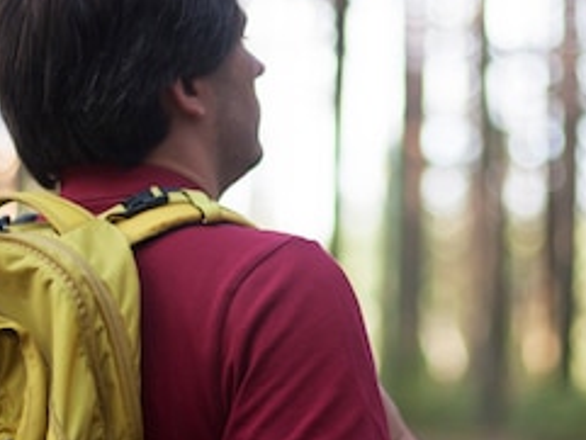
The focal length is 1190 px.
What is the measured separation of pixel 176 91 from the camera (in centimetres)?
172

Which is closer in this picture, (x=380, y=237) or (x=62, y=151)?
(x=62, y=151)

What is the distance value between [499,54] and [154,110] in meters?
28.7

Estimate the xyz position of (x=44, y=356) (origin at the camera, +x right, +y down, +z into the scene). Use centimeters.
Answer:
(-31, 17, 149)

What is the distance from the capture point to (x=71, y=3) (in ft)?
5.59

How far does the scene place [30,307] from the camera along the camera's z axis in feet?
4.99

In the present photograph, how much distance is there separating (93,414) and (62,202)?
345mm

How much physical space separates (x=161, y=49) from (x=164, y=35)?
0.02 meters

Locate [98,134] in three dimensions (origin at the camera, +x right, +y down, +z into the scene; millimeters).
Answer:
(-274, -119, 1721)

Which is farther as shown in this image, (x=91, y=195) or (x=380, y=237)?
(x=380, y=237)

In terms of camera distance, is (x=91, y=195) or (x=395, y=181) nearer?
(x=91, y=195)

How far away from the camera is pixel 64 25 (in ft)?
5.57

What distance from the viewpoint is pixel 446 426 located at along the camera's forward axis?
2096 cm

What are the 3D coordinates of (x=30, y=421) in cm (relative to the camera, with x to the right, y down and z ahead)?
(-32, 24, 145)

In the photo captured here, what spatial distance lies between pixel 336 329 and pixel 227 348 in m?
0.14

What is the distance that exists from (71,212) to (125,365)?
0.91ft

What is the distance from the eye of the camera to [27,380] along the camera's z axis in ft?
4.86

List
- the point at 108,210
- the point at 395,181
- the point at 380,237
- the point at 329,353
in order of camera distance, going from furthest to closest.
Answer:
the point at 380,237, the point at 395,181, the point at 108,210, the point at 329,353

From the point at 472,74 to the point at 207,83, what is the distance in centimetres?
2702

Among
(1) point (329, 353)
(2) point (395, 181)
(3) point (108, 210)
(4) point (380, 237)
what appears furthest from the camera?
(4) point (380, 237)

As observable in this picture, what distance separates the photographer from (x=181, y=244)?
5.19 ft

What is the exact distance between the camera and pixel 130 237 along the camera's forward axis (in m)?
1.58

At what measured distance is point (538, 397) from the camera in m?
22.4
